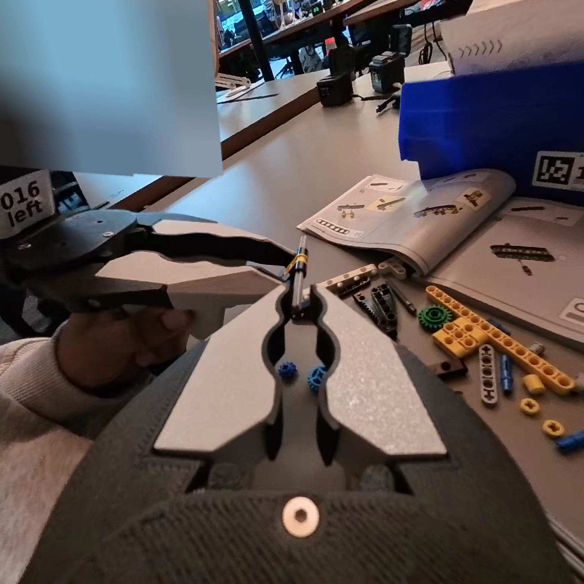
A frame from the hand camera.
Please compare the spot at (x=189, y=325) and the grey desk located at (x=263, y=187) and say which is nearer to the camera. spot at (x=189, y=325)
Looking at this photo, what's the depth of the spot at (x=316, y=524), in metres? 0.048
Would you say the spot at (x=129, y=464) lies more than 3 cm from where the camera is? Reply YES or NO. YES
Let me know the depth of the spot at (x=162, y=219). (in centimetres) 20.8
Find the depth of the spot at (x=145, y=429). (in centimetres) 6.7
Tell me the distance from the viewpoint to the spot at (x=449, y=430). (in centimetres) 6.5
